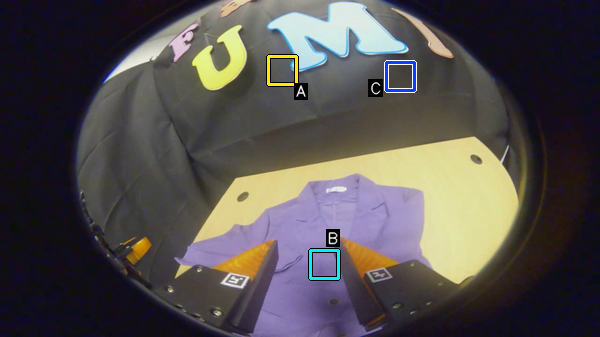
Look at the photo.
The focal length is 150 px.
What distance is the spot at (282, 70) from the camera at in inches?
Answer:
14.8 inches.
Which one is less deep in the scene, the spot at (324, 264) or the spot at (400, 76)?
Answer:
The spot at (324, 264).
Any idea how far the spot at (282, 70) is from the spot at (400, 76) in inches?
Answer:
14.8 inches.
